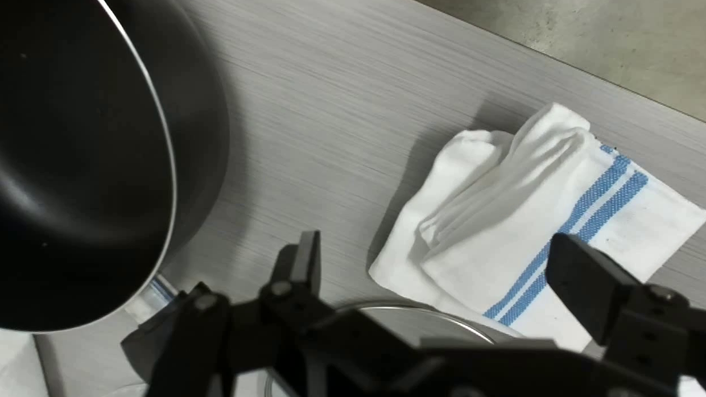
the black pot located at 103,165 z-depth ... 33.0 cm
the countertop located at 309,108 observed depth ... 29.4 cm
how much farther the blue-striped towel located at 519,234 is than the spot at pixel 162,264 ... 4.1 cm
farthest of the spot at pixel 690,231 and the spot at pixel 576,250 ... the spot at pixel 690,231
